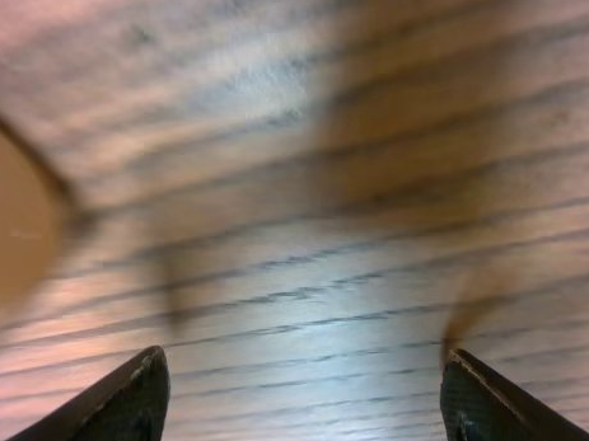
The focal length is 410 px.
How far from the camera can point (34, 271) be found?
102 millimetres

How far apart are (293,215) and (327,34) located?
0.035m

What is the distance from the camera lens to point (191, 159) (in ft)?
0.276

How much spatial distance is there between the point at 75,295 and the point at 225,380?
0.044 m

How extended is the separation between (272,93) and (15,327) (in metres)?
0.097

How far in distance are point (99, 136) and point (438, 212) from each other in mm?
70

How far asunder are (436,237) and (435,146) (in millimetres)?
19

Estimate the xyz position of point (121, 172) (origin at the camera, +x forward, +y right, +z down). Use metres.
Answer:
(0.088, -0.037, -0.010)

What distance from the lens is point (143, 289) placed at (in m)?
0.101

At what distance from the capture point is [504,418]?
66 mm

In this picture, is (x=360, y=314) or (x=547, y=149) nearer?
(x=547, y=149)

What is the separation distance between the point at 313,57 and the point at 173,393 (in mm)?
97

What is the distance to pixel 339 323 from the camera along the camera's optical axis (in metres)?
0.097

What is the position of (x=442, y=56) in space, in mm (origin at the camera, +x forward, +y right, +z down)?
(69, 25, -28)

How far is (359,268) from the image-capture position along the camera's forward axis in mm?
90

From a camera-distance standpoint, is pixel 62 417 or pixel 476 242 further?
pixel 476 242

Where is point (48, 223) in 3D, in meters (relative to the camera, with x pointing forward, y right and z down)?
(0.096, -0.057, 0.001)

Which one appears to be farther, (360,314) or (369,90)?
(360,314)

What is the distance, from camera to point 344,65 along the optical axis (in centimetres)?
7.2

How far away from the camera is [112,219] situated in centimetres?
9.3

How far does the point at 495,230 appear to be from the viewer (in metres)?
0.082
